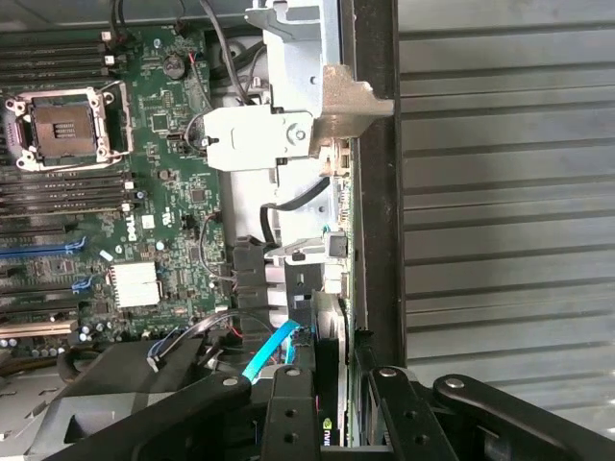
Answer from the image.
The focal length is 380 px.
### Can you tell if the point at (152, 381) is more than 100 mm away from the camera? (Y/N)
Y.

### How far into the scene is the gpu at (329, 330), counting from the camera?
Roughly 142 mm.

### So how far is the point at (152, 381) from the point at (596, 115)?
Roughly 508 mm.

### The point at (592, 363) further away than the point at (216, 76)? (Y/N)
Y.

